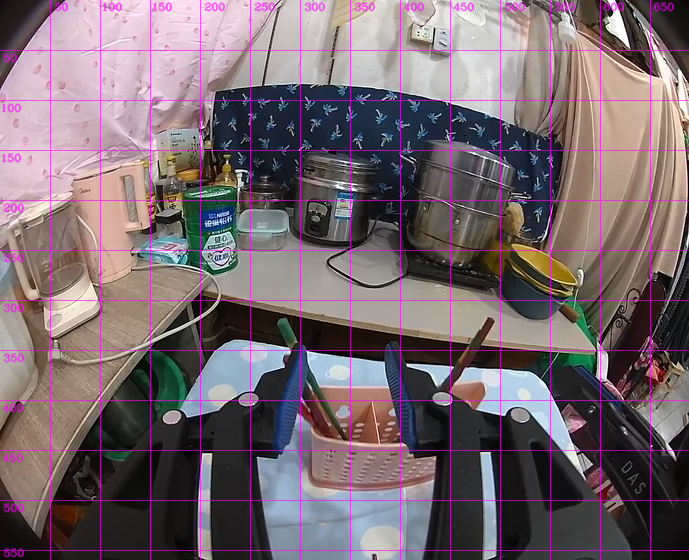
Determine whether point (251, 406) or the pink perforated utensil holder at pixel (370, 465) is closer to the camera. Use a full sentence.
Comparing point (251, 406) with the pink perforated utensil holder at pixel (370, 465), the nearer to the camera is point (251, 406).
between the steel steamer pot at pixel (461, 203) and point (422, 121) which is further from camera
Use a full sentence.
Between the steel steamer pot at pixel (461, 203) and point (422, 121), the one lying at greater depth is point (422, 121).
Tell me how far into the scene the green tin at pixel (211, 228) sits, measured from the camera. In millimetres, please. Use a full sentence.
The range from the camera to the green tin at pixel (211, 228) is 505 millimetres.
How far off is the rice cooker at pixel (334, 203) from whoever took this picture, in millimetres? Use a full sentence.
The distance between the lens and the rice cooker at pixel (334, 203) is 701 millimetres.
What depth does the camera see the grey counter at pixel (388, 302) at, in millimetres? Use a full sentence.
Along the camera's viewing axis, the grey counter at pixel (388, 302) is 576 millimetres out.
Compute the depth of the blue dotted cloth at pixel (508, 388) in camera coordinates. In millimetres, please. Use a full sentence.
The distance from the camera to the blue dotted cloth at pixel (508, 388) is 418 millimetres.
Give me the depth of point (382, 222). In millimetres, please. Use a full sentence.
The scene depth at point (382, 222) is 1051 millimetres.
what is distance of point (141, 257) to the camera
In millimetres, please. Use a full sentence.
Measured from the camera, point (141, 257) is 518 millimetres away.
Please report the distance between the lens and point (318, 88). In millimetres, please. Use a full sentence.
Seen from the camera, point (318, 88) lies at a depth of 778 millimetres.
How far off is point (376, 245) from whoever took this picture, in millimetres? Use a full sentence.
Point (376, 245) appears at a camera distance of 855 millimetres.
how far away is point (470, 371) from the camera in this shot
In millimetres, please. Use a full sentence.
The estimated depth of point (470, 371) from the camera is 456 millimetres.
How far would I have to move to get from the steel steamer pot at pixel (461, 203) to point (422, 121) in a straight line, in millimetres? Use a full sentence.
Going straight from the steel steamer pot at pixel (461, 203) to point (422, 121) covers 436 millimetres.
